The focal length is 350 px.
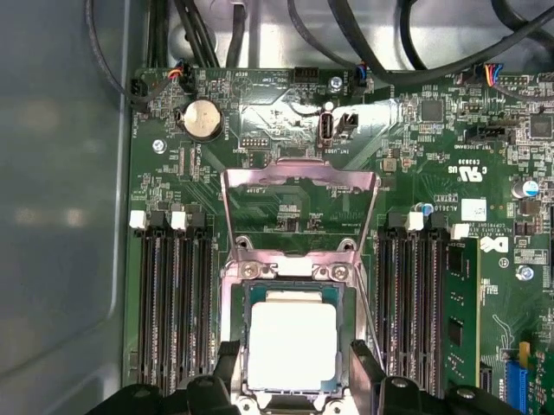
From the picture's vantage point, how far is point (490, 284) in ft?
0.586

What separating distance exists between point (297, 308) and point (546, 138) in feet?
0.524

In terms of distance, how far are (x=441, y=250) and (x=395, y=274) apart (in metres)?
0.026

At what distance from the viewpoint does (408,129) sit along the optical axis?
0.183 meters

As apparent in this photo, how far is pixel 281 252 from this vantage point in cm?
17.5

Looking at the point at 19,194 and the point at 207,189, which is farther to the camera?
the point at 207,189

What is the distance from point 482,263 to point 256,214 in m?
0.122

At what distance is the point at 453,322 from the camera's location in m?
0.163

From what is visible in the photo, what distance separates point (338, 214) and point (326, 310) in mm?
50

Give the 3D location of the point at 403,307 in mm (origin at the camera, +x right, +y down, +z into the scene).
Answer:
(66, 50, 176)

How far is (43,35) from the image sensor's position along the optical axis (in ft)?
0.401

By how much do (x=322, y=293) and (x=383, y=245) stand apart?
40 mm

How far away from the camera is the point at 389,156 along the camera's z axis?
18.3cm

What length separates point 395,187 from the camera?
182 millimetres

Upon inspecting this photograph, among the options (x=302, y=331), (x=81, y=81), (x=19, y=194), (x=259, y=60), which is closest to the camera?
(x=19, y=194)

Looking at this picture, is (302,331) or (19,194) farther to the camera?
(302,331)

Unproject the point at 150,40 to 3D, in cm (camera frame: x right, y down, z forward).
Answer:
(-7.4, -10.2, 20.2)

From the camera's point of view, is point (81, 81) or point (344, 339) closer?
point (81, 81)

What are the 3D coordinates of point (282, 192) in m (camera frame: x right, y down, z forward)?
(0.004, -0.010, 0.183)

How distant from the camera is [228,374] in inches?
4.49

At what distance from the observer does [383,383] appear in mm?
106

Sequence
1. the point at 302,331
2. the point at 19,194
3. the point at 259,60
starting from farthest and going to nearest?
the point at 259,60 → the point at 302,331 → the point at 19,194

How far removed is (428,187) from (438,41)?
89mm
